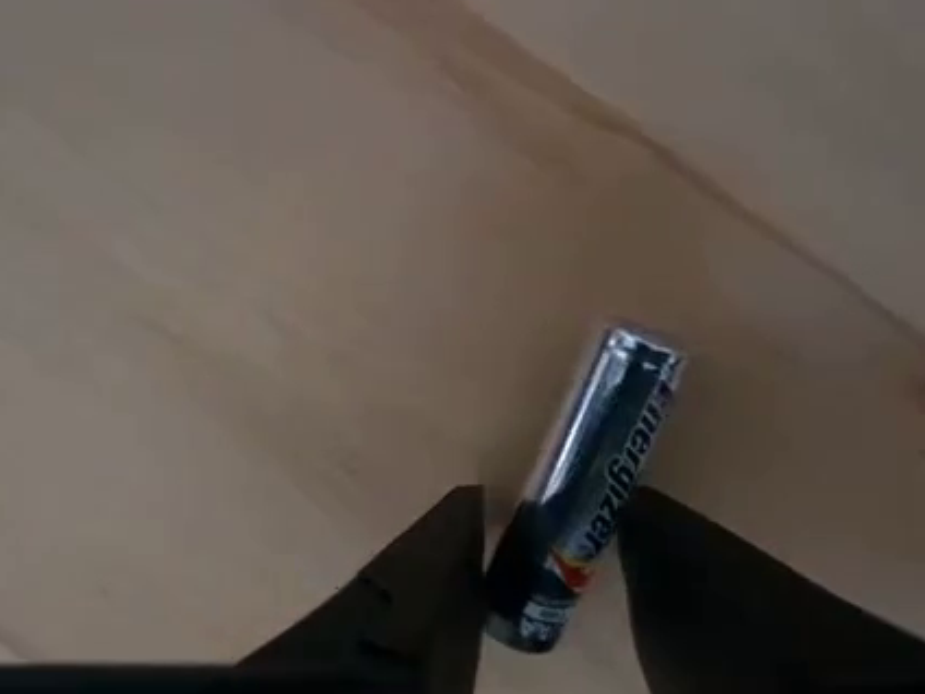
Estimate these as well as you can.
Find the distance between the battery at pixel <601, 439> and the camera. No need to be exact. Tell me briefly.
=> Looks like 9 cm.
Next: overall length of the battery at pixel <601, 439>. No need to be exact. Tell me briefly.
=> Somewhere around 5 cm.
